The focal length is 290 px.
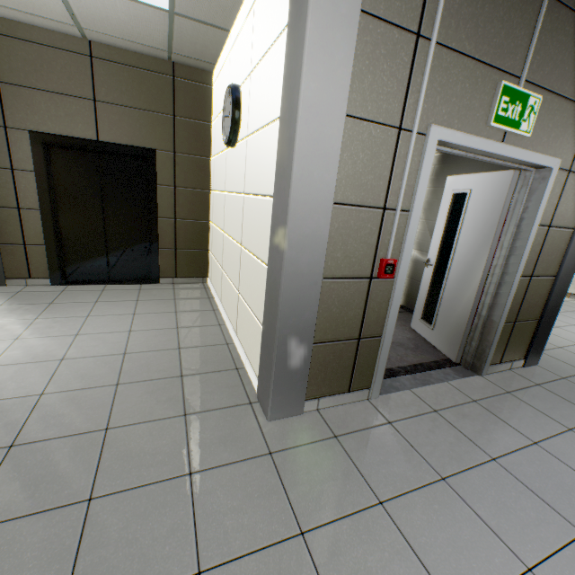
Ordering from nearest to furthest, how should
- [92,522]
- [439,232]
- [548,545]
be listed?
[92,522] < [548,545] < [439,232]

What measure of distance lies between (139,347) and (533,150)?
157 inches

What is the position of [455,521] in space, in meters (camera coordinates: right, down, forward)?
(0.93, 1.30, 1.59)

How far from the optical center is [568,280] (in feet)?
10.3

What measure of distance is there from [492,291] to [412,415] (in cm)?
157

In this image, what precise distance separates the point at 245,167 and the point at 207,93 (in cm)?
258

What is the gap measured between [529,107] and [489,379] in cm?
252

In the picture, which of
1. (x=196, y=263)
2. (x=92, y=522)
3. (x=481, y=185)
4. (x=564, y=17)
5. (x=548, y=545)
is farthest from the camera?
(x=196, y=263)

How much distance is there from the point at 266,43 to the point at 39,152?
3.59 meters

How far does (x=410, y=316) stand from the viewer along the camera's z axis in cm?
464

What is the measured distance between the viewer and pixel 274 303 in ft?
6.45

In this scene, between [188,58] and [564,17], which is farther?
[188,58]

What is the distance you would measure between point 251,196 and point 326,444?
2072mm

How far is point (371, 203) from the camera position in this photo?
1.95 m

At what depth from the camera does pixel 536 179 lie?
2598 millimetres

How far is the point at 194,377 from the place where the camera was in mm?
2574

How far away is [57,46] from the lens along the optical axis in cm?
361

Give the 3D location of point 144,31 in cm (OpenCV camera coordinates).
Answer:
(-167, -298, 335)

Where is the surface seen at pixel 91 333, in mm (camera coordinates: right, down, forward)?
(-2130, 502, 3119)

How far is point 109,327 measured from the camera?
3.29 m

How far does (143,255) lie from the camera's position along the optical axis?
4816mm

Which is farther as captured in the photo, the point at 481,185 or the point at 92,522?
the point at 481,185
